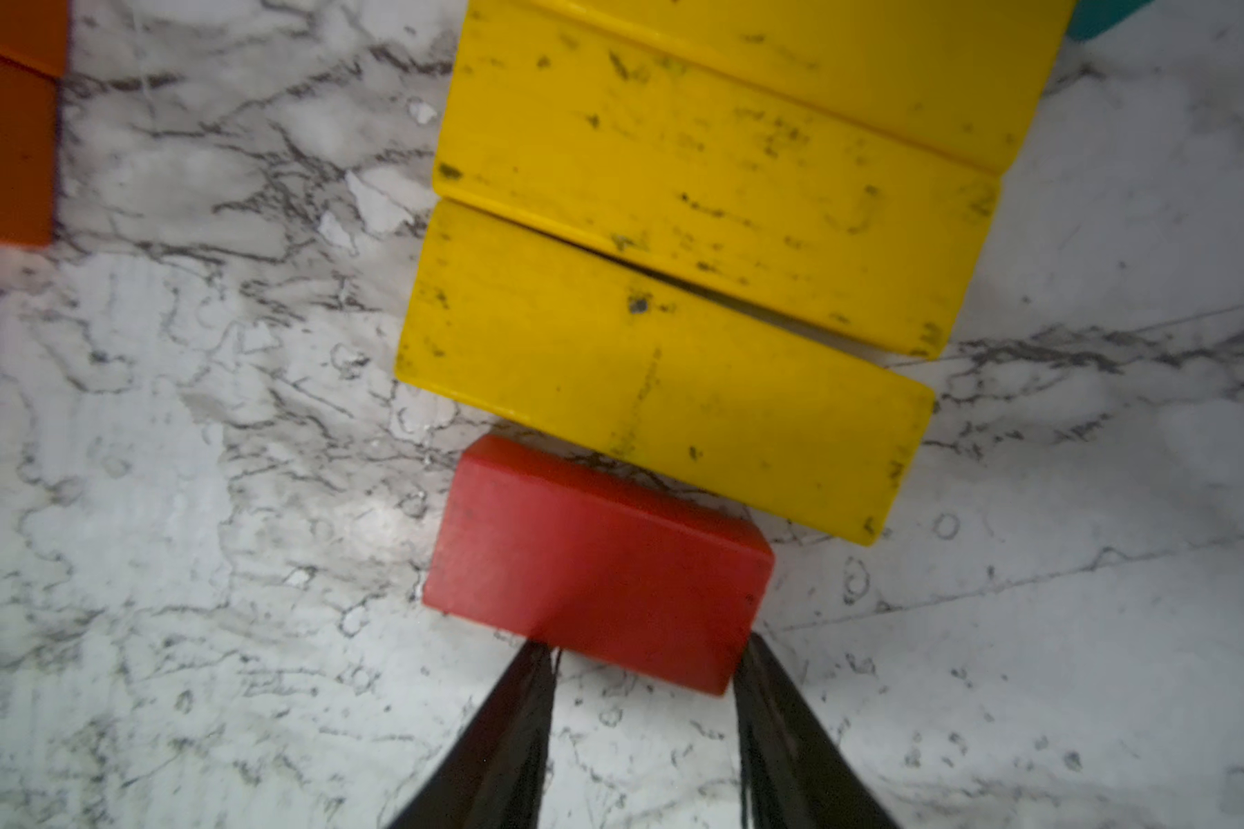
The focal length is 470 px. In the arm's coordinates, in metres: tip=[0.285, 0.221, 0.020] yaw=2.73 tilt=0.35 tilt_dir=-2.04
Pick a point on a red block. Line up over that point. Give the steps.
Red block: pixel (596, 567)
Where the gripper would land: (651, 669)
Gap right in the picture: about -0.011 m
Gap up in the picture: about 0.023 m
Picture right, in the arm's axes = (cos(yaw), sin(yaw)) = (cos(2.73), sin(2.73)) = (-0.916, 0.400)
Picture up, in the arm's axes = (-sin(yaw), cos(yaw)) = (-0.400, -0.916)
Move = gap right * picture right + gap up * picture up = -0.011 * (-0.916, 0.400) + 0.023 * (-0.400, -0.916) = (0.001, -0.025) m
Target = tip + move = (0.285, 0.221) + (0.001, -0.025) = (0.286, 0.196) m
Length of the move = sqrt(0.001^2 + (-0.025)^2) = 0.025 m
Already lined up (within 0.02 m)? 0.025 >= 0.02, so no
